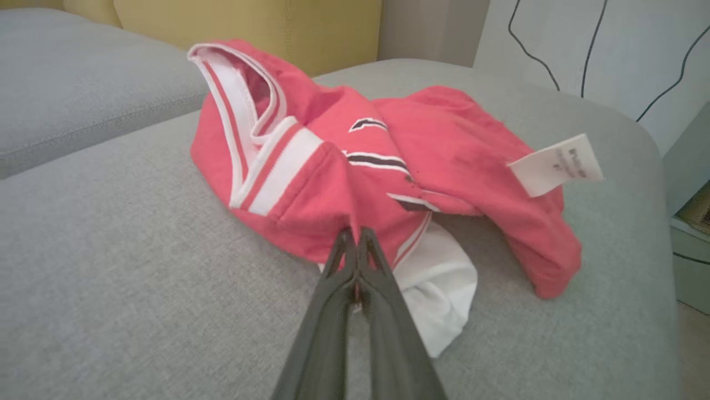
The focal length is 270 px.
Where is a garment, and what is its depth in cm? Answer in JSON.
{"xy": [321, 160], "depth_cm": 10.4}
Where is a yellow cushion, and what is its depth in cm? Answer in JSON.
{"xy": [104, 15], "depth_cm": 110.2}
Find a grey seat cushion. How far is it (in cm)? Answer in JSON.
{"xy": [153, 311], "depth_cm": 12.0}
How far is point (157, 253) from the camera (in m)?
0.14
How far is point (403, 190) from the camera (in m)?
0.12
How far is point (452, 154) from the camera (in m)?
0.13
